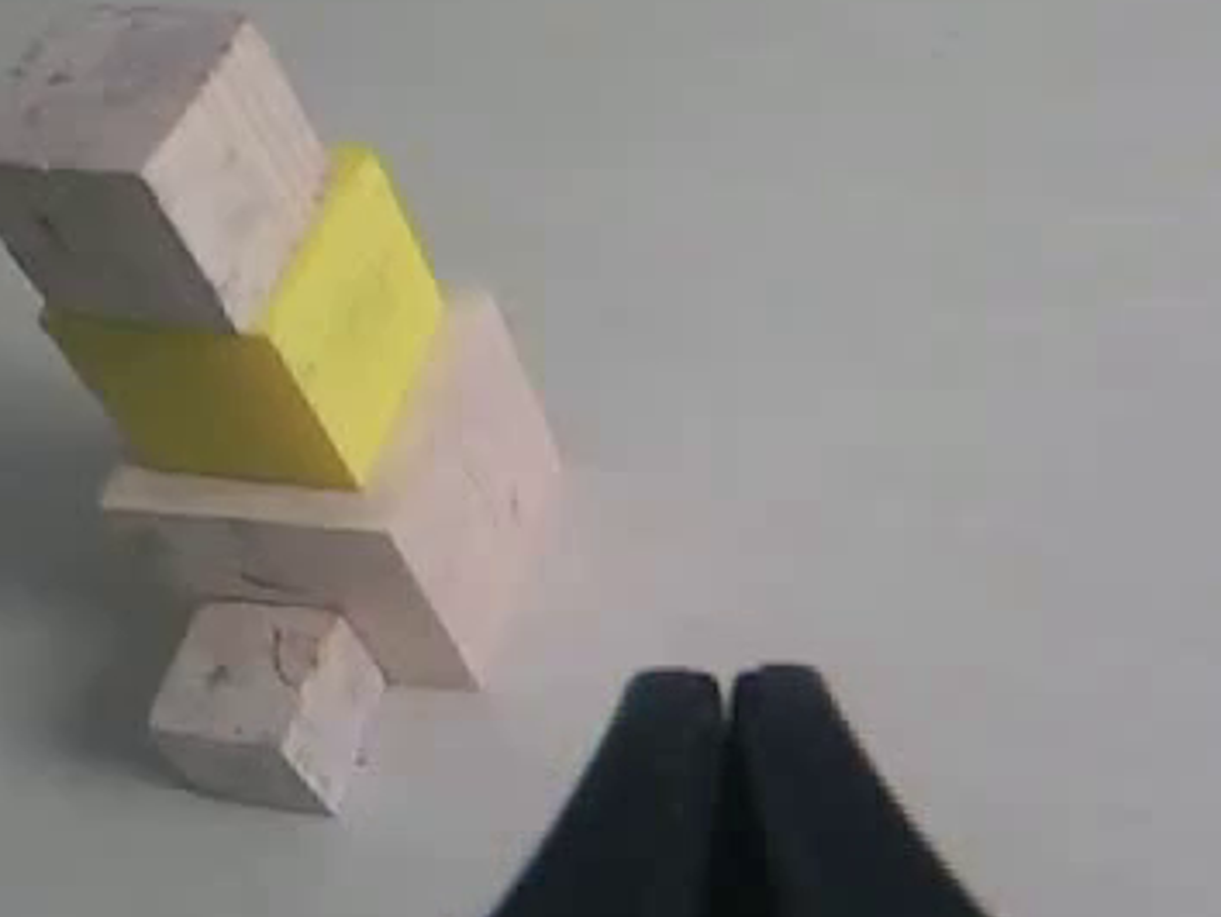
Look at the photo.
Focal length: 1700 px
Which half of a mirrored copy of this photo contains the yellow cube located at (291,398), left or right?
right
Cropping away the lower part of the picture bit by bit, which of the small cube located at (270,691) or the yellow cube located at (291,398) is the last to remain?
the yellow cube
